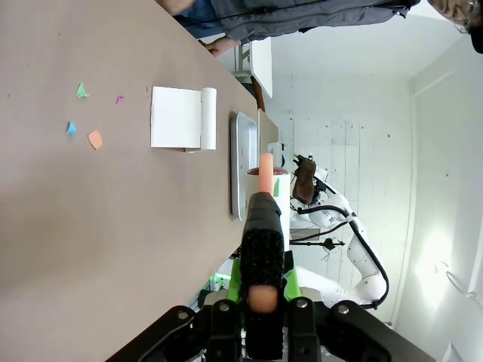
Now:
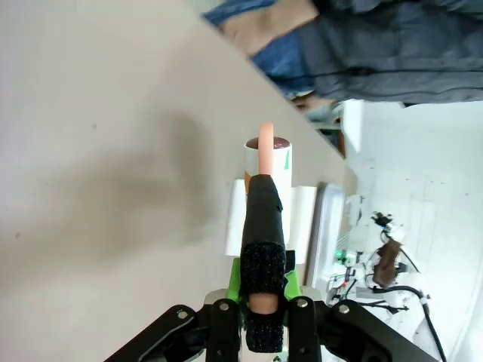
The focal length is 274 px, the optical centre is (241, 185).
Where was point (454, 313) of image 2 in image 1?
[392, 248]
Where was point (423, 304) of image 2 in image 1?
[350, 221]
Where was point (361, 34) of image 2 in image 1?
out of view
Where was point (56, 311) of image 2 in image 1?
[26, 162]
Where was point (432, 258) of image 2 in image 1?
[360, 197]
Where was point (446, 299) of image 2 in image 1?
[381, 235]
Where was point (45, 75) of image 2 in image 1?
out of view
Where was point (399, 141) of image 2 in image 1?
[316, 91]
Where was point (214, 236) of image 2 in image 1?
[140, 128]
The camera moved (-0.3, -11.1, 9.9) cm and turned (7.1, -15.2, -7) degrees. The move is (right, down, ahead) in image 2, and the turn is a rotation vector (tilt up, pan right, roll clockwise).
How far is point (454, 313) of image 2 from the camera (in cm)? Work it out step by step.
Same point in image 1: (392, 248)
Lens distortion: too large to triangulate
Depth by eye ≈ 263.5 cm
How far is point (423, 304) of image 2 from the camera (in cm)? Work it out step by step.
Same point in image 1: (350, 221)
Lens distortion: too large to triangulate
Depth by eye ≈ 85.0 cm
